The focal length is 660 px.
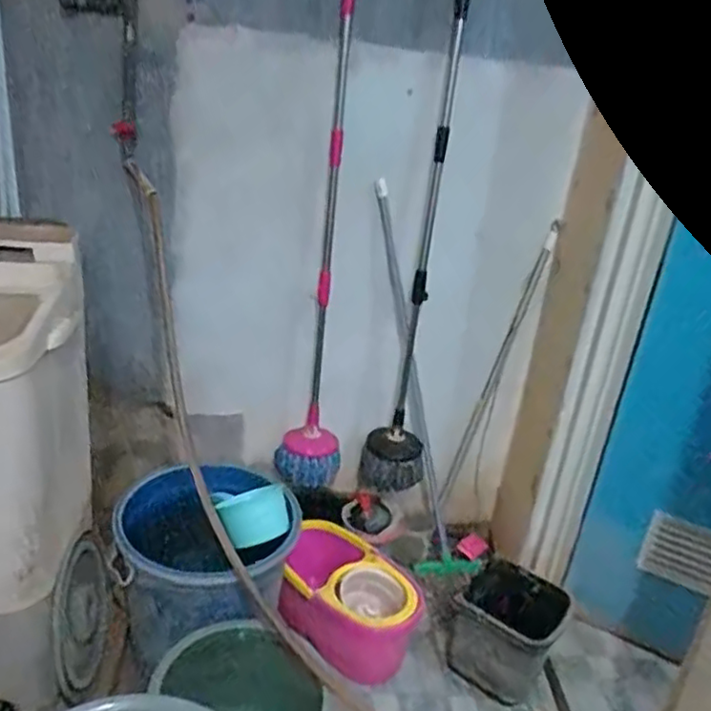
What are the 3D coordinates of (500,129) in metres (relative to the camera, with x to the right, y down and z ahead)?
(0.377, -0.591, 1.748)

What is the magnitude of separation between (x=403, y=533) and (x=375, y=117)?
1227 millimetres

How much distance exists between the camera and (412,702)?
1649mm

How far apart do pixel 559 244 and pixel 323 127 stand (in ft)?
2.371

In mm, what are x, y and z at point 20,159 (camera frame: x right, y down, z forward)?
(-924, -540, 1782)

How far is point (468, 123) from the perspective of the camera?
1.700 meters

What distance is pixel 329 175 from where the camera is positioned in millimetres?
1826

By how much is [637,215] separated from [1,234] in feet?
4.427

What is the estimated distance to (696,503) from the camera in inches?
65.76

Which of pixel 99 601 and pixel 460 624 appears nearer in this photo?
pixel 99 601

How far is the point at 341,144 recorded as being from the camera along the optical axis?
1.774 m

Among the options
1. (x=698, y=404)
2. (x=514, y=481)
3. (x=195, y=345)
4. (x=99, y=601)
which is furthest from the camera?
(x=514, y=481)

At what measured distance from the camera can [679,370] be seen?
1603 millimetres

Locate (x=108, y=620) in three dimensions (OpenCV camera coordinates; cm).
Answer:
(-55.1, 59.1, 144.7)

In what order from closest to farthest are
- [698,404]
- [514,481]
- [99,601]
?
[99,601] < [698,404] < [514,481]

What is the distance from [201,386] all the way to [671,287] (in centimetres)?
129.1

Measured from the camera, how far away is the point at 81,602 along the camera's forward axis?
1.441 meters

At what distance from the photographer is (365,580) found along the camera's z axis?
176.1 centimetres

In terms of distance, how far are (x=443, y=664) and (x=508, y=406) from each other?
2.584 feet

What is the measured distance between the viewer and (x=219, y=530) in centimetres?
175.2

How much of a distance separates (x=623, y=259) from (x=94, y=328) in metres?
1.317

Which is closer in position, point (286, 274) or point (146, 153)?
point (146, 153)
